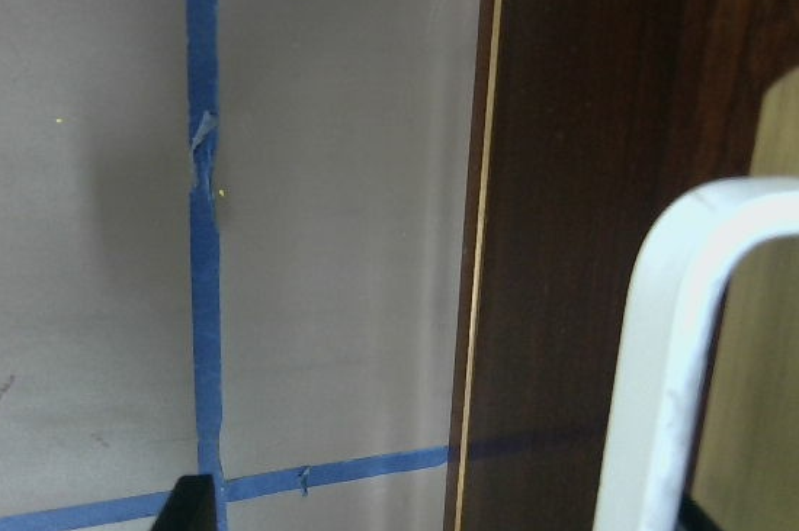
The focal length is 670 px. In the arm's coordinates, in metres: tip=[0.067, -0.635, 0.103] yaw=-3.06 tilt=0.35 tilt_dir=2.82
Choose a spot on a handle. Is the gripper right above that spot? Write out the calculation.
Handle: pixel (666, 373)
Spot straight below the gripper: (307, 329)
Error right in the image ≈ 0.039 m
Error up in the image ≈ 0.037 m, after correcting for the viewing angle (in raw pixels, the point is below the landing spot)
Image right, in the arm's axes = (cos(yaw), sin(yaw)) = (cos(-3.06), sin(-3.06)) = (-0.997, -0.082)
Image up, in the arm's axes = (-sin(yaw), cos(yaw)) = (0.082, -0.997)
Move = error right · image right + error up · image up = 0.039 · (-0.997, -0.082) + 0.037 · (0.082, -0.997) = (-0.036, -0.040) m
Target = tip + move = (0.067, -0.635) + (-0.036, -0.040) = (0.031, -0.675) m
Distance to move = √((-0.036)² + (-0.040)²) = 0.054 m
Lined up (within 0.02 m)? 0.054 ≥ 0.02, so no
